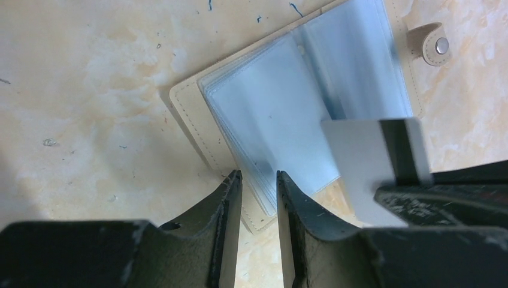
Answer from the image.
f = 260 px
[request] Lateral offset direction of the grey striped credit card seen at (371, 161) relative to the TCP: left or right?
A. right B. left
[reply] A
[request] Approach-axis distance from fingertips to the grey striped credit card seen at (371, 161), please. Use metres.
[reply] 0.005 m
